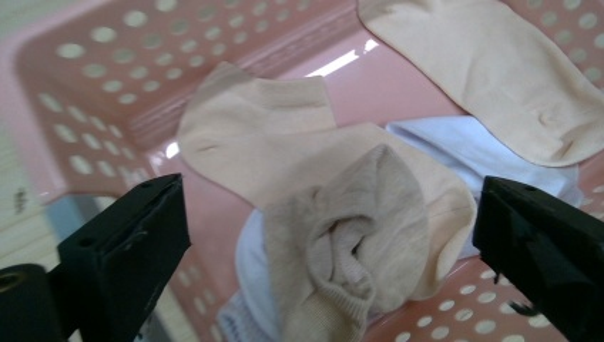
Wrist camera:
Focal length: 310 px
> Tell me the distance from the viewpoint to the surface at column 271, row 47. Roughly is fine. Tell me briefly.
Its depth is about 20 centimetres.
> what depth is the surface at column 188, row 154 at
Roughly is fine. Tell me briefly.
About 19 centimetres.
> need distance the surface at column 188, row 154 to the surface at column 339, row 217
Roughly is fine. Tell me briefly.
roughly 11 centimetres
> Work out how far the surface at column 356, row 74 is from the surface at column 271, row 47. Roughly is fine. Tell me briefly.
About 6 centimetres apart.
